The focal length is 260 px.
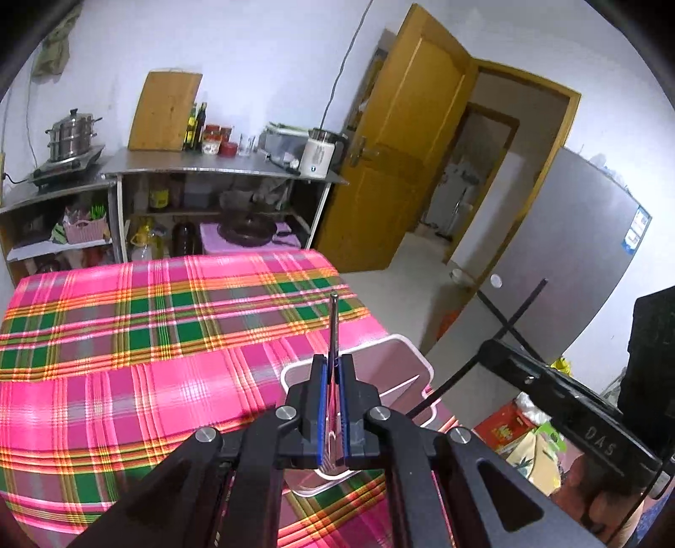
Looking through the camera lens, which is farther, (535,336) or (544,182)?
(535,336)

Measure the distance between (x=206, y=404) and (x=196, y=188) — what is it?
1.290 meters

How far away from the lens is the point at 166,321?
13.23 inches

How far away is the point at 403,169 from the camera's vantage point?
153.9 cm

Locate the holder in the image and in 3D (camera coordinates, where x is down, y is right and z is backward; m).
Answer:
[401, 371], at (0.087, 0.075, -0.278)

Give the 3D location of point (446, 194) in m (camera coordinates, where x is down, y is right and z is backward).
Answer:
(-1.470, 1.631, -3.348)

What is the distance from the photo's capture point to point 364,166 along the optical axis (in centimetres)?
136.8

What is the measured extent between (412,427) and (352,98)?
1.860 metres

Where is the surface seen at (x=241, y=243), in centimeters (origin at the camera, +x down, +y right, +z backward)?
(-25.7, -46.8, -123.0)

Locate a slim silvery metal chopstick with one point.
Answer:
[333,329]

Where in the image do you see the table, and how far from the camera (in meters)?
(126, 337), 0.284 meters

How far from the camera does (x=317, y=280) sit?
1.821 feet

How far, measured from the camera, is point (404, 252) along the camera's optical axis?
272.4 centimetres

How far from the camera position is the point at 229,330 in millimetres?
373

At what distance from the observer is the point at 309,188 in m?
1.516

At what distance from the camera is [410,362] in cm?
26.9

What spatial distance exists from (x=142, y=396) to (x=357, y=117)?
1622 millimetres

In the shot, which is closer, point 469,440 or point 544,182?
point 469,440

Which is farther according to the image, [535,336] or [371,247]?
[371,247]

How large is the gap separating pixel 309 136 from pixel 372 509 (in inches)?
53.14
